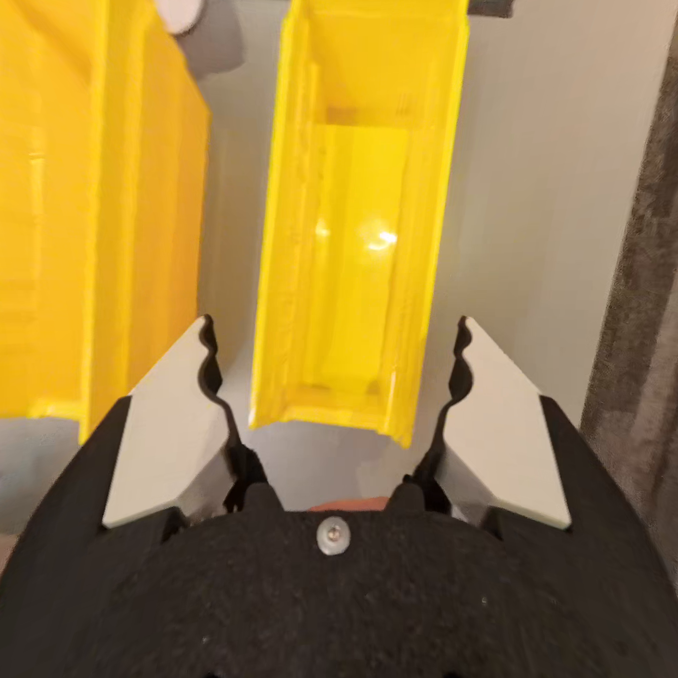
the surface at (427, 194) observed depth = 18.8 centimeters
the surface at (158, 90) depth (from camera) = 19.1 centimeters
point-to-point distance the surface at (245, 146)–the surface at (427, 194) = 19.2 centimeters
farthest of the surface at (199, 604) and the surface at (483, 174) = the surface at (483, 174)
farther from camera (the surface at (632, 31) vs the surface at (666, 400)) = the surface at (666, 400)
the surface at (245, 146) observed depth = 27.3 centimeters
